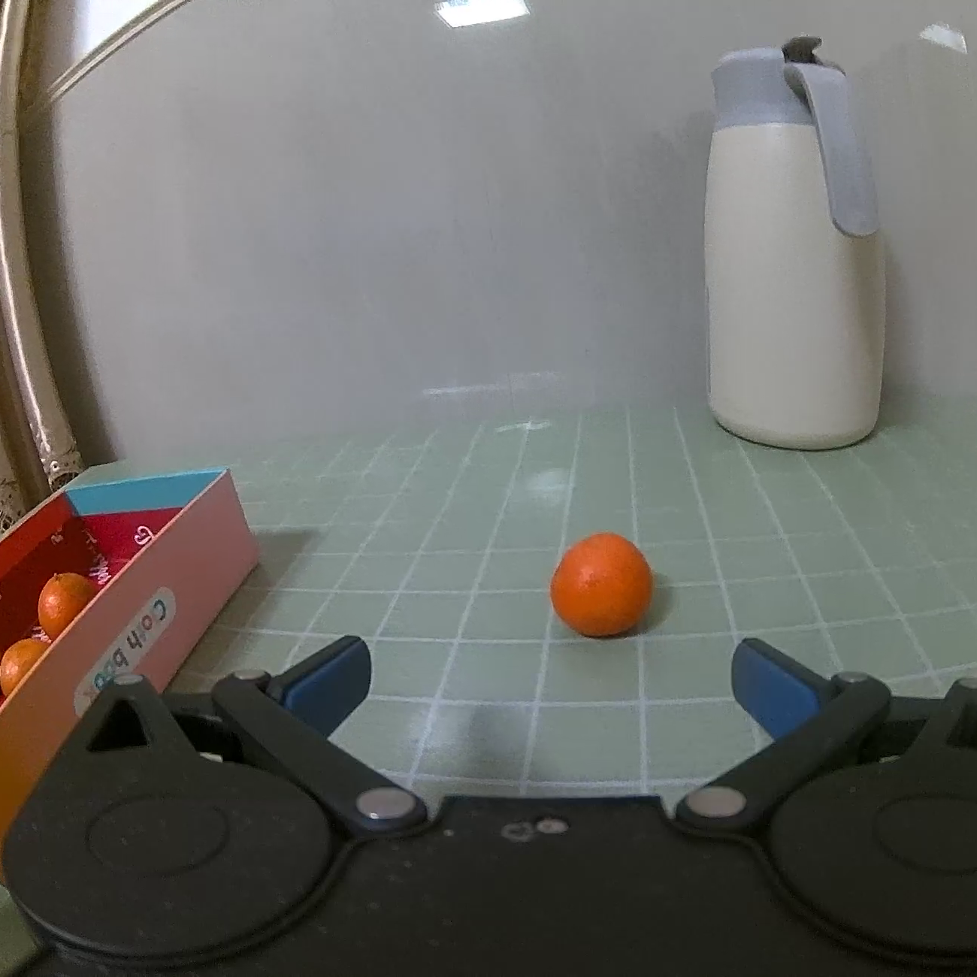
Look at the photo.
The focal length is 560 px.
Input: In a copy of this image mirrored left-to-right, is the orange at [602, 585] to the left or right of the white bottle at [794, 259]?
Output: right
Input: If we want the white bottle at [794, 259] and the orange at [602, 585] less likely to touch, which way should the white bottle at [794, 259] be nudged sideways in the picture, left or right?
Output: right
